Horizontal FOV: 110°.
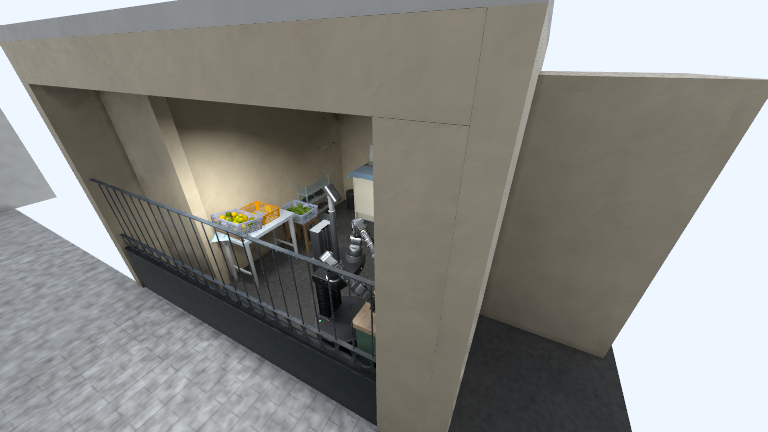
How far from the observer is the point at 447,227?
1055mm

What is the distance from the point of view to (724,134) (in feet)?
5.42

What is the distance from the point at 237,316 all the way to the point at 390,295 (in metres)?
1.82

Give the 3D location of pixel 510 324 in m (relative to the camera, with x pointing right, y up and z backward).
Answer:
(1.364, -1.170, -2.972)

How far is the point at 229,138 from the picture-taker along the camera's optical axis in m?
3.17

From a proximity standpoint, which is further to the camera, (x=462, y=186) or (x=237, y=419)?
(x=237, y=419)

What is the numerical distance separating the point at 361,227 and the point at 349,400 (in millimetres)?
1372

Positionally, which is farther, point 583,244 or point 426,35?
point 583,244

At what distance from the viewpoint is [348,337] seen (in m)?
2.55

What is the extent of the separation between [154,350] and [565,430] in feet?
12.14

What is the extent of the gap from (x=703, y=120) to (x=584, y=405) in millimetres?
2249

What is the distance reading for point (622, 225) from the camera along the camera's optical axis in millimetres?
2097

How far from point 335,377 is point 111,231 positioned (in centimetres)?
297.0

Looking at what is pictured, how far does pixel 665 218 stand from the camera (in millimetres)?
1958

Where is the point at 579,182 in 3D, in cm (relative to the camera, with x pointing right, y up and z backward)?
(149.3, 25.6, -210.4)

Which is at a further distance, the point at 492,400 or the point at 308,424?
the point at 492,400

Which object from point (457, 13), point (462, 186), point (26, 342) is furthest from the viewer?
point (26, 342)

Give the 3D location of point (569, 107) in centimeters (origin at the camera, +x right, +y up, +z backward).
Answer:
(130.3, 76.2, -193.5)

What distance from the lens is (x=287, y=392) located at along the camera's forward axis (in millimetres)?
2355

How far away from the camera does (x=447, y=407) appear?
1566 millimetres

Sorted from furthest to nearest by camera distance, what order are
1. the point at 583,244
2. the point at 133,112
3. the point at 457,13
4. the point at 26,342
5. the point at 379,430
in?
1. the point at 26,342
2. the point at 133,112
3. the point at 583,244
4. the point at 379,430
5. the point at 457,13

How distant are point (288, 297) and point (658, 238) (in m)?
3.51

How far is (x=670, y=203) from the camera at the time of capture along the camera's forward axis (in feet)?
6.26
